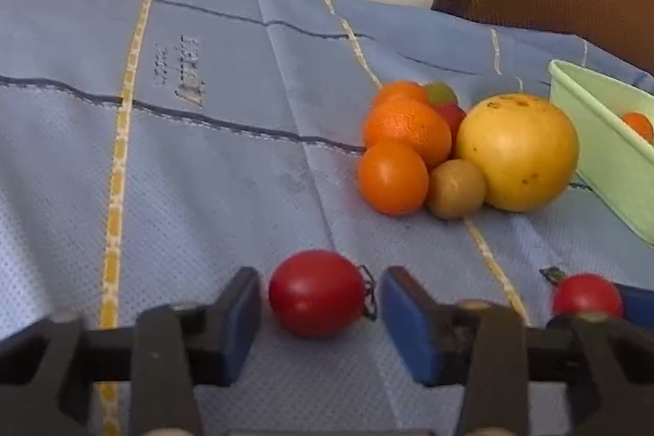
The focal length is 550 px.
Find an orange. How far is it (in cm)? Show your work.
Position in the image: (390, 173)
Opposite edges: (393, 141), (393, 216)
Apparent size = 216 - 141 = 75 px
Physical size: about 3.1 cm
Distance = focal length * physical size / apparent size = 550 * 3.1 / 75 = 22.7 cm
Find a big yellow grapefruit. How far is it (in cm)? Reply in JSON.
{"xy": [521, 140], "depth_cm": 24.0}
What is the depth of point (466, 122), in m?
0.26
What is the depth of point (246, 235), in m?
0.19
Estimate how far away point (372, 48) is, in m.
0.40
